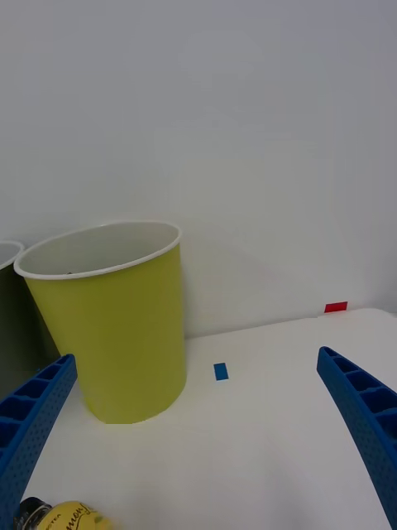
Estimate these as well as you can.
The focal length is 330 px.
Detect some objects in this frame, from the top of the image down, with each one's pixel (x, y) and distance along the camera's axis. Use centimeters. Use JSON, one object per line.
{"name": "yellow-green bin", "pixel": [109, 296], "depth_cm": 33.9}
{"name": "dark green bin", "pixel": [26, 344], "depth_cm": 43.0}

